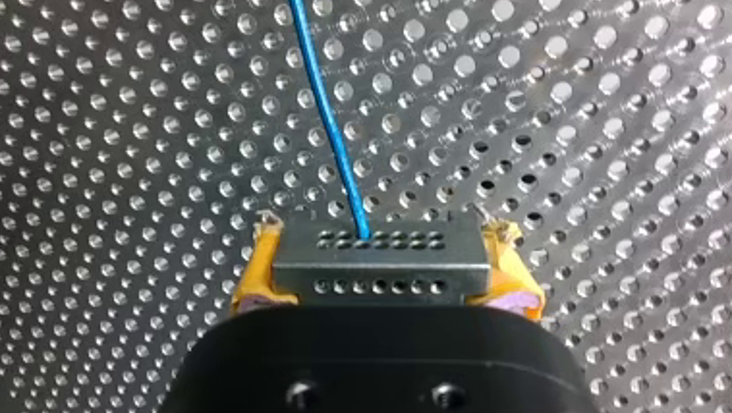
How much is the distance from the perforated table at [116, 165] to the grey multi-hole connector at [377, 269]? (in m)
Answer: 0.271 meters
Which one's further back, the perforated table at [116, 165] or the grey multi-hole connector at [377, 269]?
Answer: the perforated table
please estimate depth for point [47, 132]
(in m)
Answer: 0.341 meters
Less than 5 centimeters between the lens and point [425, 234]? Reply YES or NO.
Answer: NO
